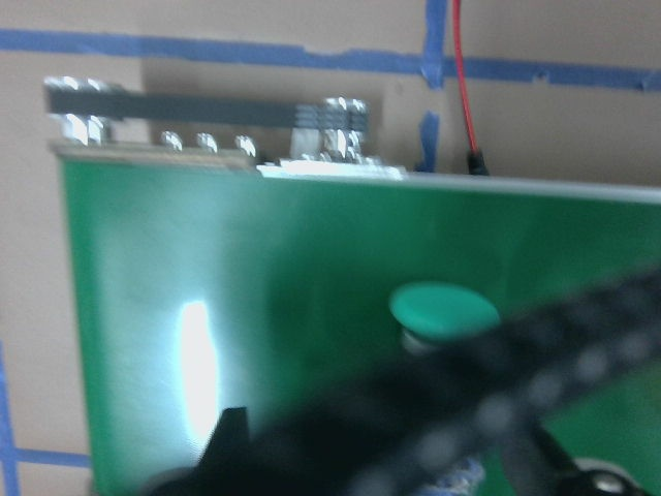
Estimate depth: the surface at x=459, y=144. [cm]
24.3

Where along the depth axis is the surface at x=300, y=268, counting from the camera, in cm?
18.6

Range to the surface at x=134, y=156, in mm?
179

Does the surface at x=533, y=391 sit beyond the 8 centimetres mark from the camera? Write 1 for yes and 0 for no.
1

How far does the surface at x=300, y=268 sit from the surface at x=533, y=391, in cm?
9.2

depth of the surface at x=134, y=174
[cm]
17.9

